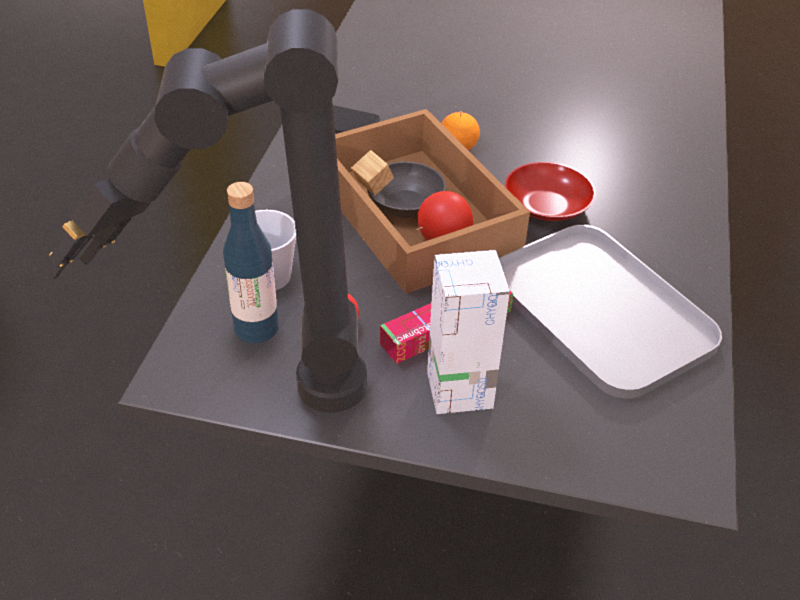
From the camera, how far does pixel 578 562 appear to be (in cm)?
188.8

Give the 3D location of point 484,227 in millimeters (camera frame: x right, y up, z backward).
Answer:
(118, 101, -1319)

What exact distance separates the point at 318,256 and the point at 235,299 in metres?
0.233

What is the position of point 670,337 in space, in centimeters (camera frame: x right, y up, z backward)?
(36.5, -5.1, -127.2)

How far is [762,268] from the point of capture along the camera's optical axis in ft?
8.344

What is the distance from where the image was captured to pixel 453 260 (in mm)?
1074

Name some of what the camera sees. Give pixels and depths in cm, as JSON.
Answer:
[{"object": "bottle", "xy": [249, 270], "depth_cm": 116.3}, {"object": "tray", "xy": [608, 311], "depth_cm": 130.6}]

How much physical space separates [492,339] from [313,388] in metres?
0.230

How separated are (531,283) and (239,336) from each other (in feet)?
1.367

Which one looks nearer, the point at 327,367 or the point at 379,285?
the point at 327,367

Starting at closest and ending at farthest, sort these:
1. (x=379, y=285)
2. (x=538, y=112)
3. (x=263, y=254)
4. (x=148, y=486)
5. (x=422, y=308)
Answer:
(x=263, y=254) → (x=422, y=308) → (x=379, y=285) → (x=538, y=112) → (x=148, y=486)

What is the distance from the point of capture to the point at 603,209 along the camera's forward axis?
147.5cm

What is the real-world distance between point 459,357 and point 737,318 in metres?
1.520

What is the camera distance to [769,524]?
1962 mm

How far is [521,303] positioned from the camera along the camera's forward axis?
4.244 ft

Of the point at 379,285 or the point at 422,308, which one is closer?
the point at 422,308

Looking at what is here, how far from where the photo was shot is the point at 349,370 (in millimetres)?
1160

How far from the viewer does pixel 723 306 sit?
1322 millimetres
